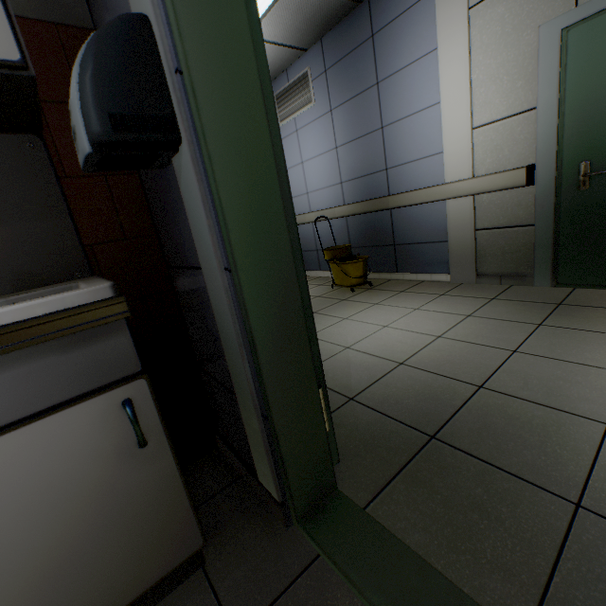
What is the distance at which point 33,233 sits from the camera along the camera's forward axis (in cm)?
107

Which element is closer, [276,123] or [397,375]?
[276,123]

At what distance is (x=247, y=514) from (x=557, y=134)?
3.56 metres

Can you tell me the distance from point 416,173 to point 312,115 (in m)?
1.99

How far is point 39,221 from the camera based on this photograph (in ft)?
3.52

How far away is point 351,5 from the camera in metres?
3.49

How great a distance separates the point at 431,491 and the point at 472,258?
115 inches

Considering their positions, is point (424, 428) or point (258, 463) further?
point (424, 428)

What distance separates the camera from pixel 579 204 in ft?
8.53

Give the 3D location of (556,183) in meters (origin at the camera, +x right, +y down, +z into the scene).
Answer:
(2.24, -1.06, 2.68)

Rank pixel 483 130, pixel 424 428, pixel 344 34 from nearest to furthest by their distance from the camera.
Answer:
1. pixel 424 428
2. pixel 483 130
3. pixel 344 34

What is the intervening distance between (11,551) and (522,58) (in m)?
4.15

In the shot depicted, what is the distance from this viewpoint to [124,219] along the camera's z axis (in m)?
1.24

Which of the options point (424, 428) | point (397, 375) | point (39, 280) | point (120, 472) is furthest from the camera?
point (397, 375)

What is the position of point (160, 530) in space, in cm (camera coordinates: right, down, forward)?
(-42, 66, 88)

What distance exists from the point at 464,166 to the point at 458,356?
7.33 ft

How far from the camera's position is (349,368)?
6.93ft

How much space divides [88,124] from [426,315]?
2716 mm

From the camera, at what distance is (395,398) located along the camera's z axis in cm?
171

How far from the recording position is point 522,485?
1.09 meters

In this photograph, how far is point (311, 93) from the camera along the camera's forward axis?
4.46m

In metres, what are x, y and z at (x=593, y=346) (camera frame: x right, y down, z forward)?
(1.77, 0.26, 1.84)

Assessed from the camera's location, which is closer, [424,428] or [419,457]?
[419,457]
